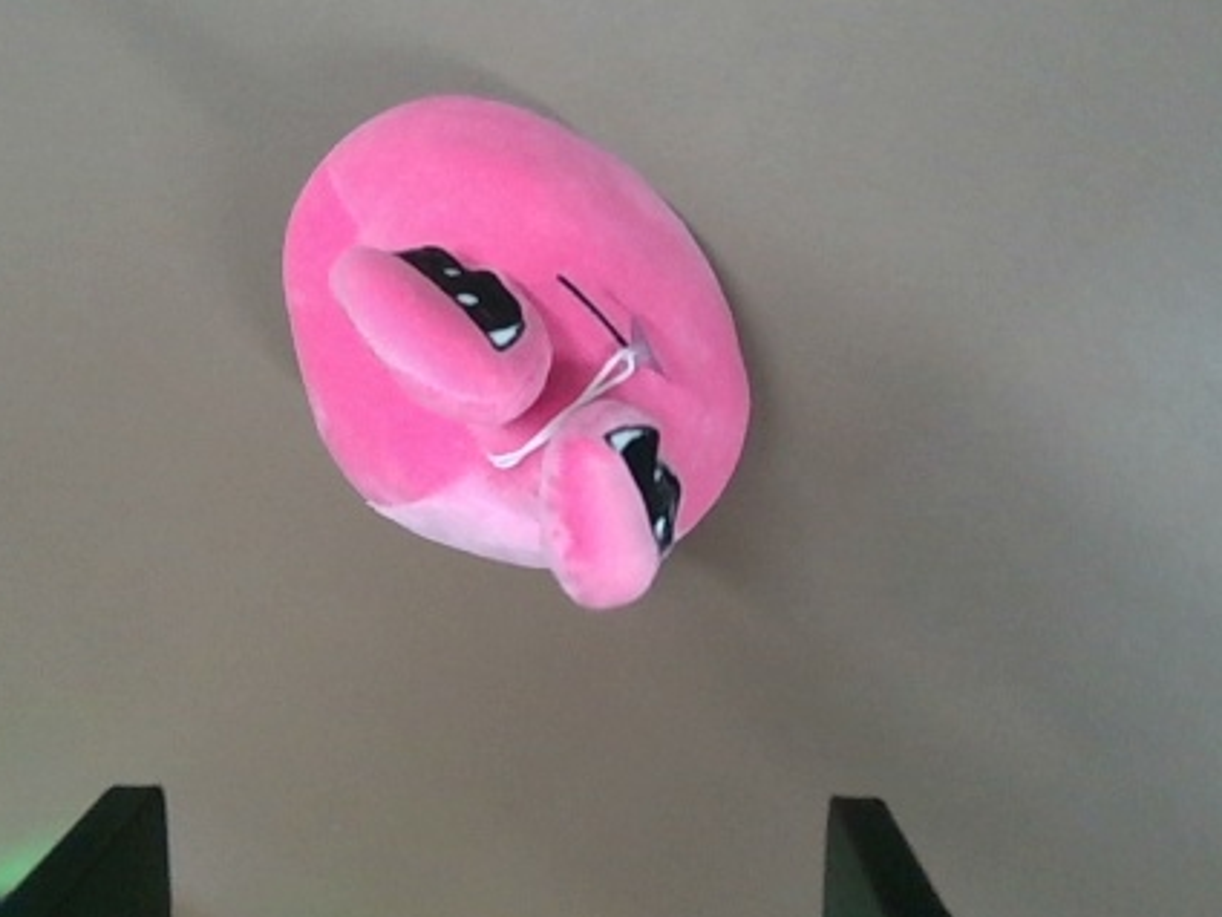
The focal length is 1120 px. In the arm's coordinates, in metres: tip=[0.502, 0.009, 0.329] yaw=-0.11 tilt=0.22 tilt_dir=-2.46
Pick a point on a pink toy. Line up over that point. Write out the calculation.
Pink toy: at (511, 321)
Where the gripper would land: (608, 549)
Error right in the picture ≈ -0.026 m
Error up in the picture ≈ 0.060 m
Picture right, in the arm's axes = (cos(yaw), sin(yaw)) = (cos(-0.11), sin(-0.11)) = (0.994, -0.110)
Picture up, in the arm's axes = (-sin(yaw), cos(yaw)) = (0.110, 0.994)
Move = error right × picture right + error up × picture up = -0.026 × (0.994, -0.110) + 0.060 × (0.110, 0.994) = (-0.019, 0.062) m
New position = tip + move = (0.502, 0.009) + (-0.019, 0.062) = (0.483, 0.071) m
Distance to move = √((-0.019)² + 0.062²) = 0.065 m
Lined up before the move (within 0.02 m)? 0.065 ≥ 0.02, so no
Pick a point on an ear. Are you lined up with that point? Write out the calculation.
Ear: at (453, 330)
Where the gripper would land: (608, 549)
Error right in the picture ≈ -0.038 m
Error up in the picture ≈ 0.059 m
Picture right, in the arm's axes = (cos(yaw), sin(yaw)) = (cos(-0.11), sin(-0.11)) = (0.994, -0.110)
Picture up, in the arm's axes = (-sin(yaw), cos(yaw)) = (0.110, 0.994)
Move = error right × picture right + error up × picture up = -0.038 × (0.994, -0.110) + 0.059 × (0.110, 0.994) = (-0.031, 0.063) m
New position = tip + move = (0.502, 0.009) + (-0.031, 0.063) = (0.471, 0.072) m
Distance to move = √((-0.031)² + 0.063²) = 0.070 m
Lined up (within 0.02 m)? 0.070 ≥ 0.02, so no
